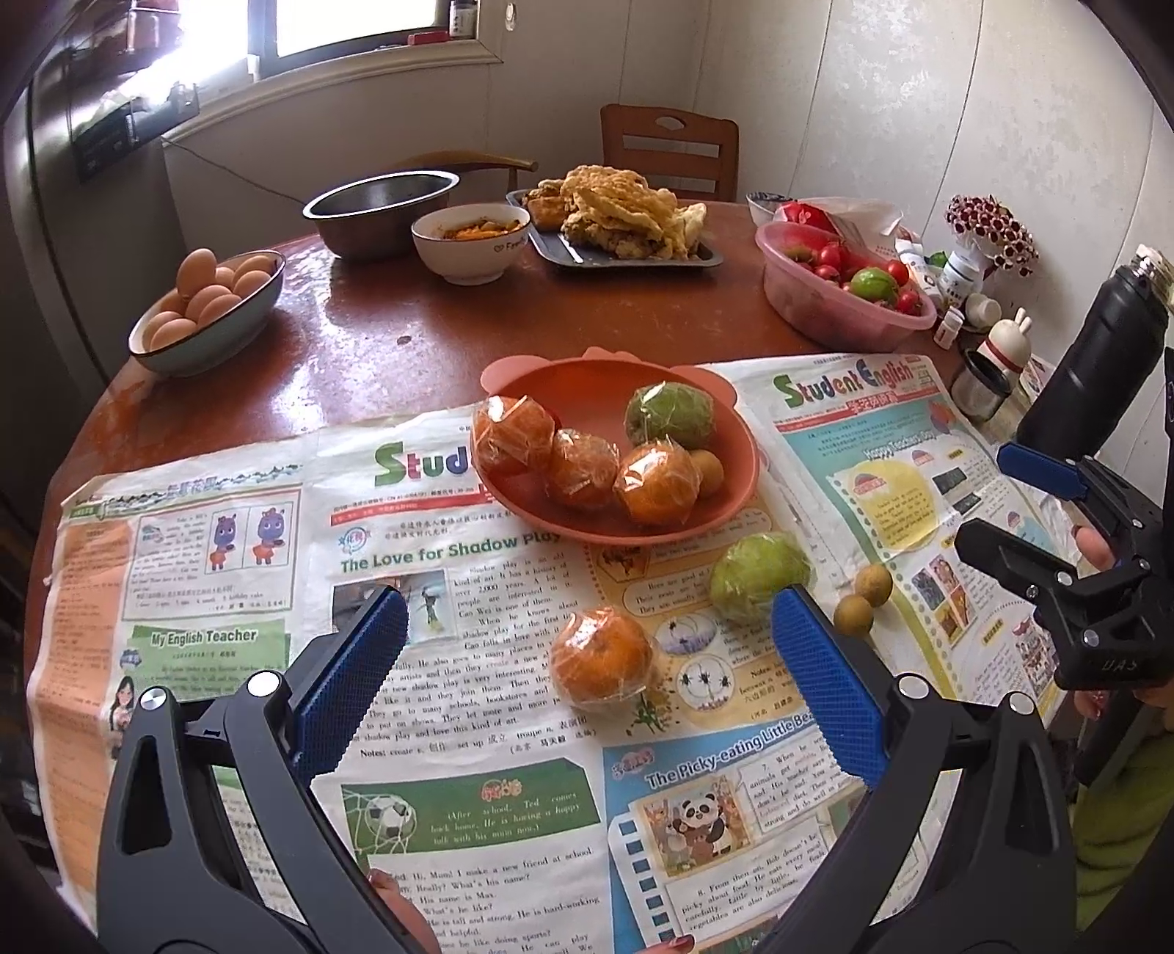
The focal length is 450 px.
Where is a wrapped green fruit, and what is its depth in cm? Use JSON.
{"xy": [670, 415], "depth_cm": 23.8}
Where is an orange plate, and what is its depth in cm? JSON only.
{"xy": [580, 382], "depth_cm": 28.4}
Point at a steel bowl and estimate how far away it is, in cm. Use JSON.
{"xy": [382, 210], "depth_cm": 36.2}
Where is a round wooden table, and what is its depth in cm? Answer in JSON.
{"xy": [412, 346], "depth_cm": 32.9}
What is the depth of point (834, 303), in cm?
33.5
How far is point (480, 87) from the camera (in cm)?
84.1
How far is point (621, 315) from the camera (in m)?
0.377
